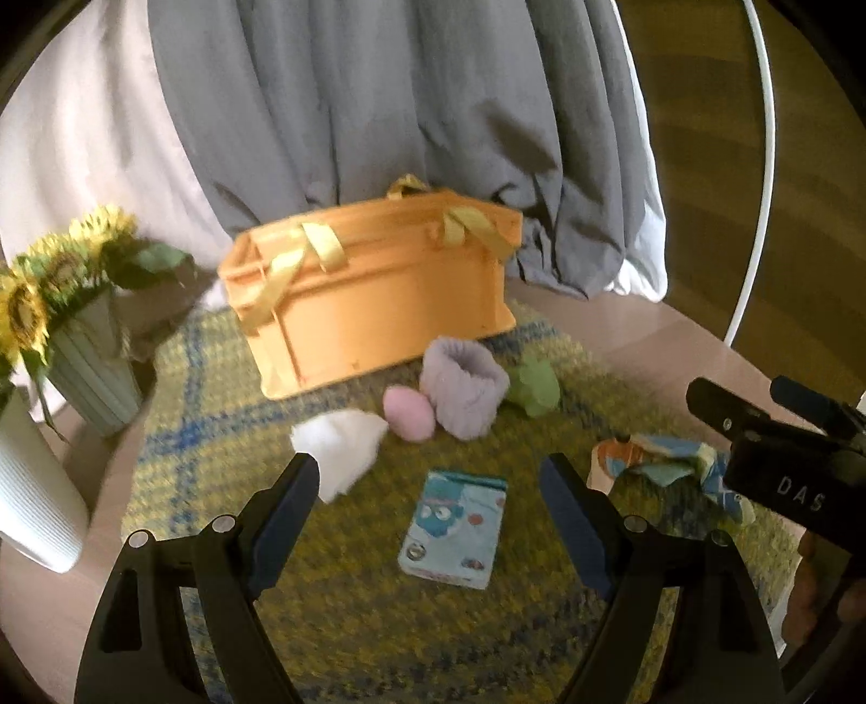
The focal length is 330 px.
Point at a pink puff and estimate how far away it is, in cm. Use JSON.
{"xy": [409, 412], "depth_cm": 25.2}
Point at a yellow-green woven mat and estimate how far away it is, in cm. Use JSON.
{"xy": [379, 612], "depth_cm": 15.6}
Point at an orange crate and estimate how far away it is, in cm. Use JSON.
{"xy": [379, 303], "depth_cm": 30.3}
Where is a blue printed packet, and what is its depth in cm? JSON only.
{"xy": [455, 528], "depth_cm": 17.4}
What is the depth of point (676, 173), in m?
0.337
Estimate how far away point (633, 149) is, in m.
0.329
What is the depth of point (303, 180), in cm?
37.9
